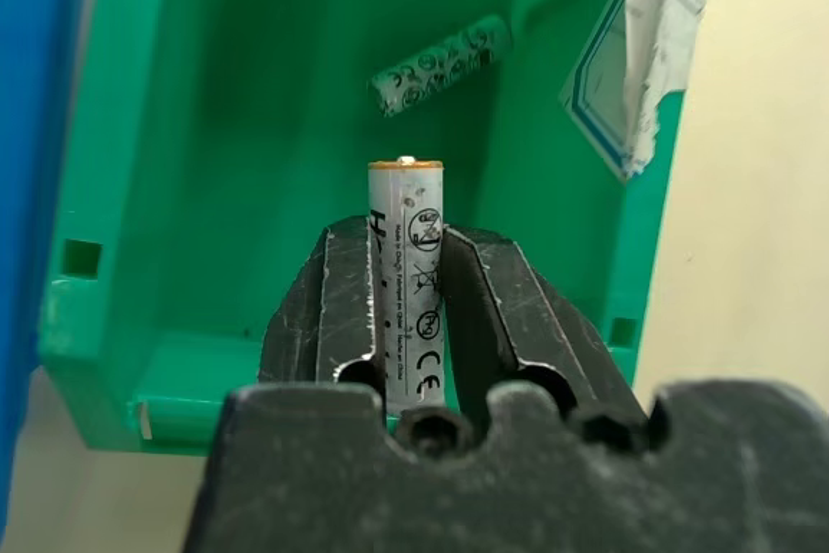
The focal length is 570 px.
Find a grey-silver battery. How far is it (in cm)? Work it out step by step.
Location: (433, 69)
Endpoints: (432, 46), (452, 83)
Apparent span = √((452 - 432)² + (83 - 46)²) = 42 px
Physical span ≈ 1.5 cm
Depth = focal length · physical span / apparent span = 570 · 1.5 / 42 = 20.4 cm
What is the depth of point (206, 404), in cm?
13.1
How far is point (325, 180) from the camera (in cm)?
19.8
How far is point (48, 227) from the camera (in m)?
0.125
